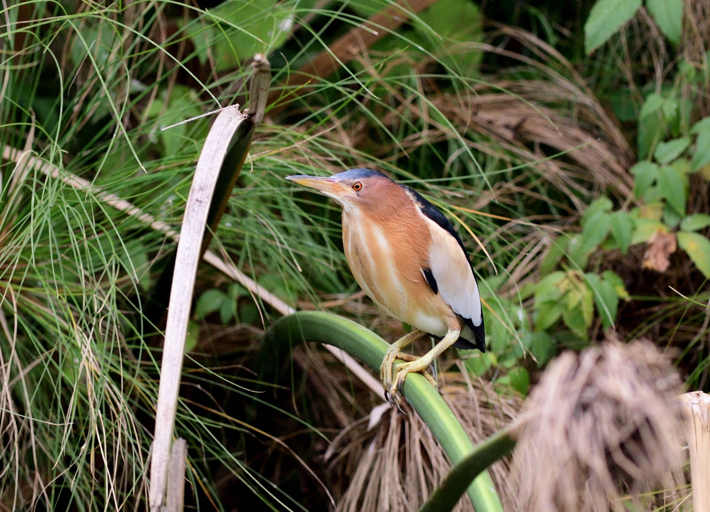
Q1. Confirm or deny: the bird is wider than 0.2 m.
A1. no

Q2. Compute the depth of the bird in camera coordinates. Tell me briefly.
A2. Measured from the camera, the bird is 0.827 m away.

